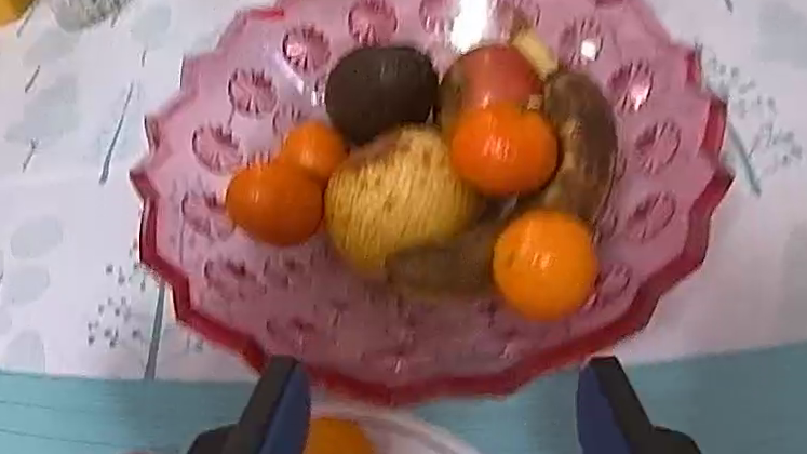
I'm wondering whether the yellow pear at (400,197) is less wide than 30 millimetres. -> No.
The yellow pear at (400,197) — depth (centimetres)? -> 27.9 centimetres.
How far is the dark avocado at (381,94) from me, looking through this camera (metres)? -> 0.309 metres.
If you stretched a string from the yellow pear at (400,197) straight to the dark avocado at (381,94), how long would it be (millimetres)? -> 58 millimetres.
